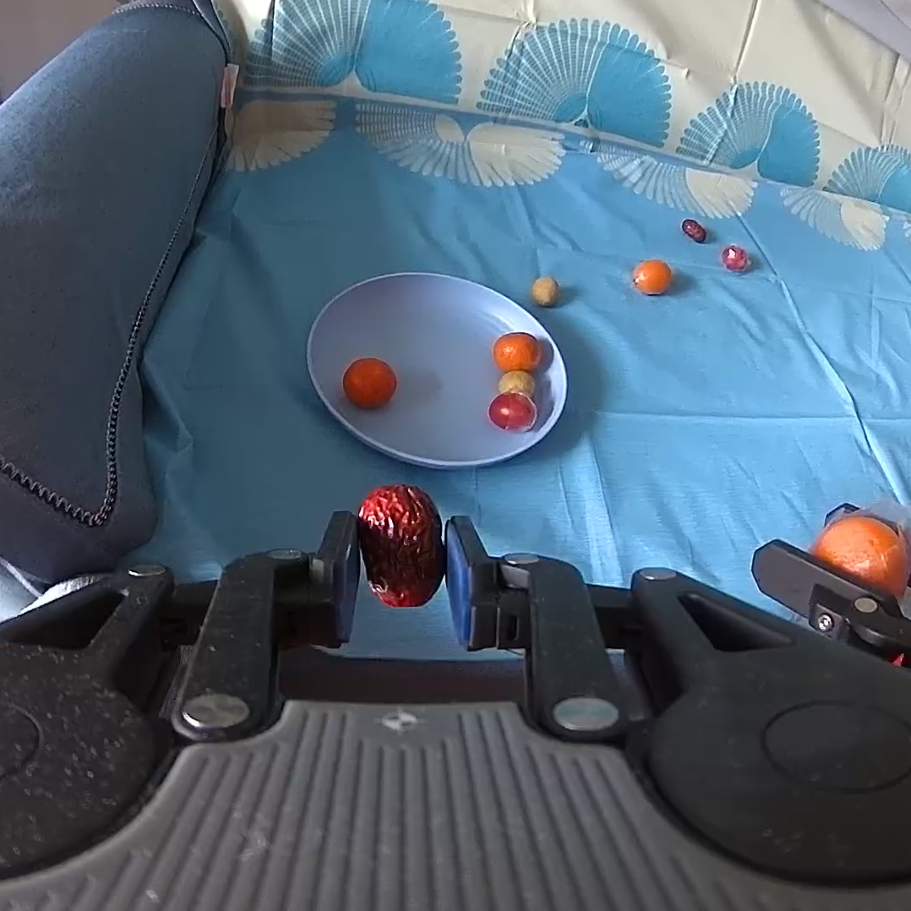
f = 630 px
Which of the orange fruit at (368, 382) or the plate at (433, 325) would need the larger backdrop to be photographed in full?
the plate
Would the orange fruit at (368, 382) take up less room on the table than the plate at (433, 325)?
yes
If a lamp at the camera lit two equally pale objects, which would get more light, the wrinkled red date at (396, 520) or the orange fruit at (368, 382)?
the wrinkled red date
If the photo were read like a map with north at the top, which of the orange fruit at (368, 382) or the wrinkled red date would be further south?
the wrinkled red date
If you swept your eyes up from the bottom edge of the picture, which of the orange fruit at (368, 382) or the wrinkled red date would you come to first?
the wrinkled red date
